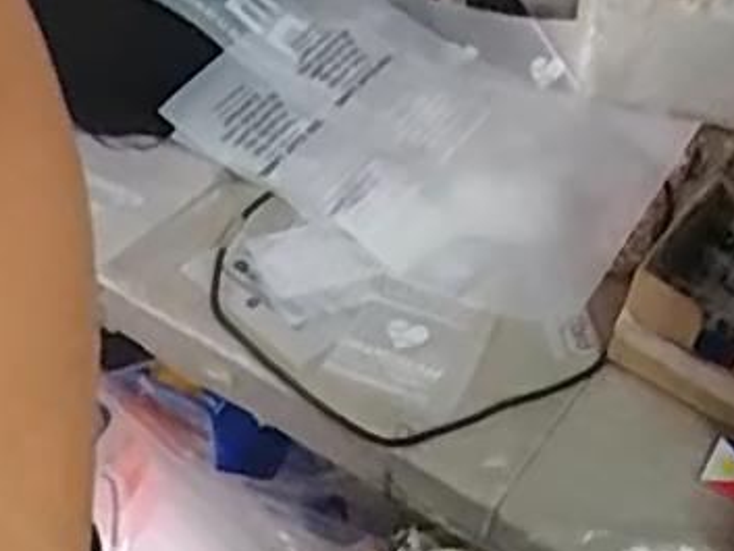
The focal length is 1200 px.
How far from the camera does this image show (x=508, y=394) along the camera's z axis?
2.031 ft

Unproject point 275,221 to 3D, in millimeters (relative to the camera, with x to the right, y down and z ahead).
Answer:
(-53, -32, 706)

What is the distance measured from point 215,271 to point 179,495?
0.699 ft

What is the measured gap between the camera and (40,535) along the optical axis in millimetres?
307

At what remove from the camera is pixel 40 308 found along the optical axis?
33.0 cm

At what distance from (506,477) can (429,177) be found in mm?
226

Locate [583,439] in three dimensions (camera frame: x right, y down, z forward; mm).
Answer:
(110, 83, 600)

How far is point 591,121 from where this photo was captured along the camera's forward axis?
759mm

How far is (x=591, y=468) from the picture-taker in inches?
23.23

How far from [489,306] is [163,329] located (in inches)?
7.01

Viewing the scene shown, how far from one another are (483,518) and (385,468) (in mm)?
59

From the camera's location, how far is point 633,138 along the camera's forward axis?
0.744 metres

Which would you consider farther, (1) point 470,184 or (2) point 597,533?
(1) point 470,184

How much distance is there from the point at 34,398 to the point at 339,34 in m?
0.517

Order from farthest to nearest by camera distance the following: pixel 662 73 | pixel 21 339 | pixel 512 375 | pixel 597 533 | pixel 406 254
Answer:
pixel 662 73 → pixel 406 254 → pixel 512 375 → pixel 597 533 → pixel 21 339

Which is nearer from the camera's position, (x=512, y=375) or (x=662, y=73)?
(x=512, y=375)

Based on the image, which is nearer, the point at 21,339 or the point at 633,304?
the point at 21,339

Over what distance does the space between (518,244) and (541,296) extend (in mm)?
46

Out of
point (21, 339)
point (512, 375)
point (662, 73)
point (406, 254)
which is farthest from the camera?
point (662, 73)

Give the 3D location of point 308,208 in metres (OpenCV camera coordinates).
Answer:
(-0.034, -0.039, 0.715)

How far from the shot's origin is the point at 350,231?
0.705m

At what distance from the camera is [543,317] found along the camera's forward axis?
2.135 feet

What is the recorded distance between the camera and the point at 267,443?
73.1cm
